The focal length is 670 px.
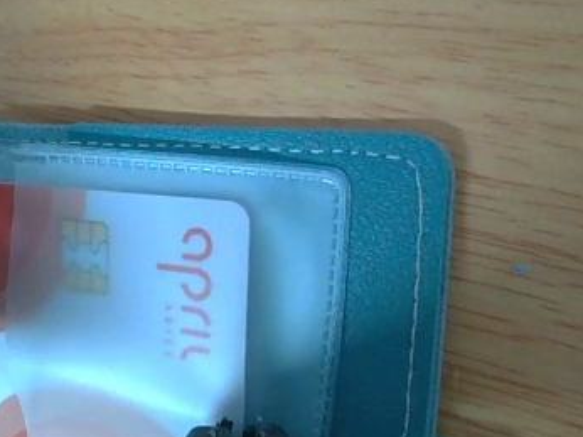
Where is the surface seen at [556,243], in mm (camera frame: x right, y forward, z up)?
(31, 82, -3)

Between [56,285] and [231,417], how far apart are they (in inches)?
1.35

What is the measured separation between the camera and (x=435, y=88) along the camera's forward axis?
0.08 metres

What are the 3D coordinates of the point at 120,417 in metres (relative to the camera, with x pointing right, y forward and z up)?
(-0.027, 0.101, -0.031)

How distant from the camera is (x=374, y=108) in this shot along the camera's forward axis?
87mm

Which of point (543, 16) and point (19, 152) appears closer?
point (543, 16)

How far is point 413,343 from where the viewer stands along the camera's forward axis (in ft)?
0.29

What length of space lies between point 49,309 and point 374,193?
55 millimetres

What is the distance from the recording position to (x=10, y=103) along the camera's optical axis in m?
0.11

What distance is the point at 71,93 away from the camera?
0.11m

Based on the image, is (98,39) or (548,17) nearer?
(548,17)

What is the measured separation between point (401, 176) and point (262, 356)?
3.2cm

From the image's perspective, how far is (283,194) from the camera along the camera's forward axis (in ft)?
0.30

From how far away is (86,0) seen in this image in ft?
0.33

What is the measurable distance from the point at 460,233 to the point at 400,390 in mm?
22

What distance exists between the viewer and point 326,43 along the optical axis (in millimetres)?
88

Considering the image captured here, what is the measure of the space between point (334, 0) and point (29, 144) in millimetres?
53

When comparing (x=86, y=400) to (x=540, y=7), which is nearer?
(x=540, y=7)

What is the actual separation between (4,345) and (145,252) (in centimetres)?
3.3

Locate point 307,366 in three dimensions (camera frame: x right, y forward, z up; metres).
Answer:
(0.002, 0.092, -0.020)

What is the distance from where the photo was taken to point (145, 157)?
3.77 inches
